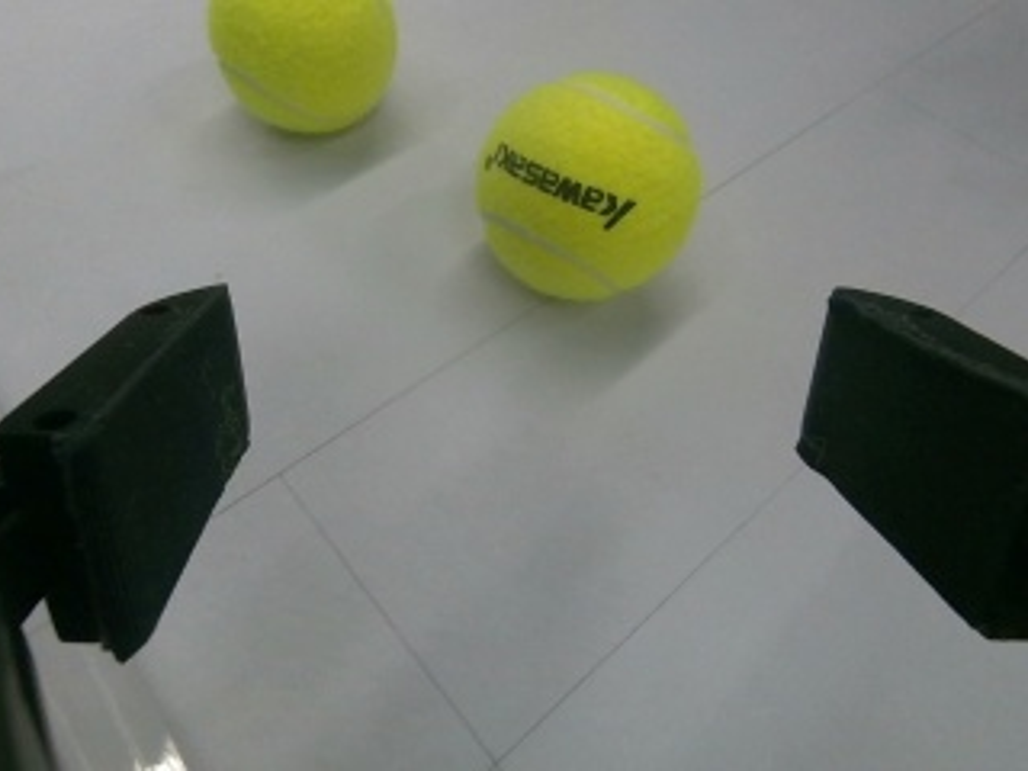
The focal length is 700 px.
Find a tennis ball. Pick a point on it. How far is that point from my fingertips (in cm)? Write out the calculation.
Where the fingertips would meet: at (512, 355), depth ≈ 10.8 cm
Tennis ball: at (589, 168), depth ≈ 18.2 cm
Ahead = object depth - fingertip depth = 18.2 - 10.8 = 7.4 cm
Right of the fingertips ≈ 2.3 cm
Down from the fingertips ≈ -5.2 cm
Distance = sqrt(ahead^2 + right^2 + down^2) = sqrt(7.4^2 + 2.3^2 + (-5.2)^2) = 9.3 cm
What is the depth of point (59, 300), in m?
0.22
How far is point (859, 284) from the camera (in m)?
0.24
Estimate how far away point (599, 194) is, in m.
0.18
